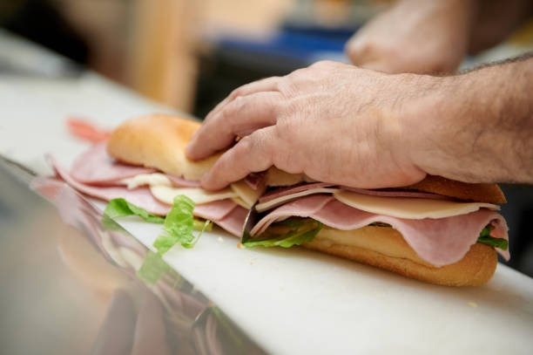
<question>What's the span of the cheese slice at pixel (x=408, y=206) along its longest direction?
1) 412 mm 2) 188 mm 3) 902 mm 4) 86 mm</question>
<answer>4</answer>
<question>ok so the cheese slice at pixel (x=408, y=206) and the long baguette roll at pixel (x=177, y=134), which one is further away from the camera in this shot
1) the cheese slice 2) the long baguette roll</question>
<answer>2</answer>
